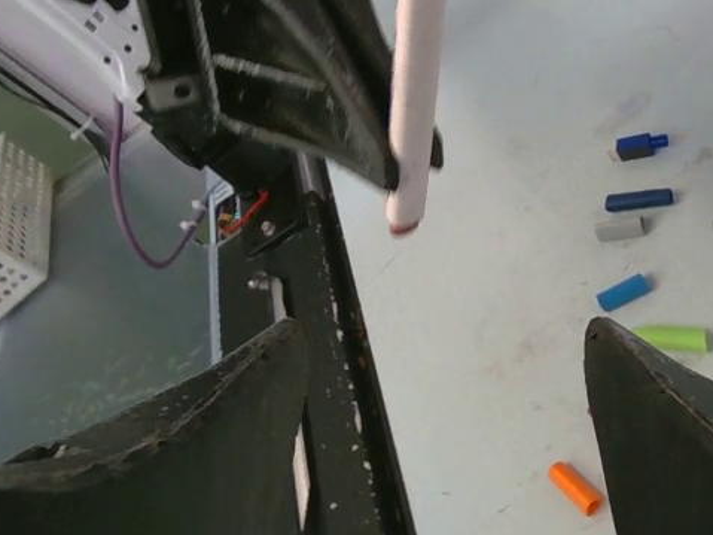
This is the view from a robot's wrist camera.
1. Sideways, where's the green cap compared to the fingertips, in m? Positive means right.
+0.129
